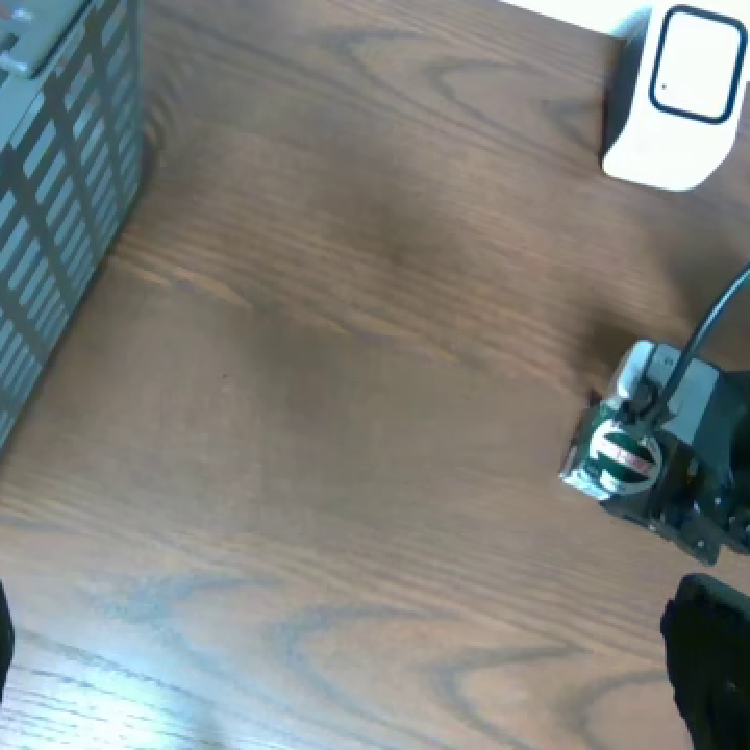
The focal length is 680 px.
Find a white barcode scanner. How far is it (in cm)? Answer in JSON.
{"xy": [676, 86], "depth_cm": 52.7}
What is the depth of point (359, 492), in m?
0.48
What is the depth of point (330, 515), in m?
0.48
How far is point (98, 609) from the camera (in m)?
0.44
